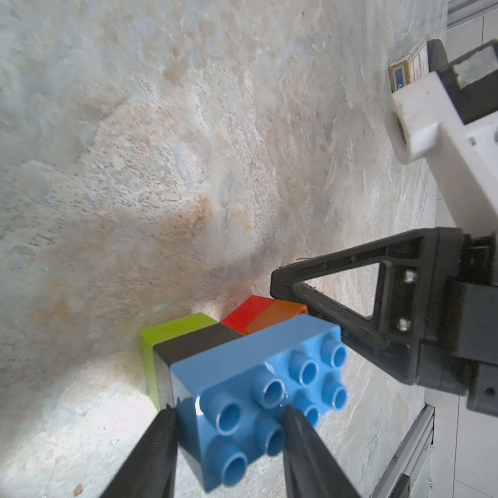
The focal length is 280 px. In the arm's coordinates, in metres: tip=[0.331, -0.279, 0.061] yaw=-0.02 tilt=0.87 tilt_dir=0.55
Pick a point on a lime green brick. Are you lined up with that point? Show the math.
Lime green brick: at (181, 327)
Spot straight below the gripper: (232, 419)
Error right in the image ≈ 0.003 m
Error up in the image ≈ 0.023 m
Image right, in the arm's axes = (cos(yaw), sin(yaw)) = (cos(-0.02), sin(-0.02)) = (1.000, -0.020)
Image up, in the arm's axes = (-sin(yaw), cos(yaw)) = (0.020, 1.000)
Move = error right · image right + error up · image up = 0.003 · (1.000, -0.020) + 0.023 · (0.020, 1.000) = (0.003, 0.023) m
Target = tip + move = (0.331, -0.279) + (0.003, 0.023) = (0.334, -0.256) m
Distance to move = √(0.003² + 0.023²) = 0.023 m
Lined up (within 0.02 m)? 0.023 ≥ 0.02, so no
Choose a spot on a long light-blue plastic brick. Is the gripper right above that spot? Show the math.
Long light-blue plastic brick: at (236, 384)
Spot straight below the gripper: (232, 419)
Error right in the image ≈ -0.009 m
Error up in the image ≈ 0.019 m
Image right, in the arm's axes = (cos(yaw), sin(yaw)) = (cos(-0.02), sin(-0.02)) = (1.000, -0.020)
Image up, in the arm's axes = (-sin(yaw), cos(yaw)) = (0.020, 1.000)
Move = error right · image right + error up · image up = -0.009 · (1.000, -0.020) + 0.019 · (0.020, 1.000) = (-0.009, 0.019) m
Target = tip + move = (0.331, -0.279) + (-0.009, 0.019) = (0.322, -0.260) m
Distance to move = √((-0.009)² + 0.019²) = 0.021 m
Lined up (within 0.02 m)? 0.021 ≥ 0.02, so no
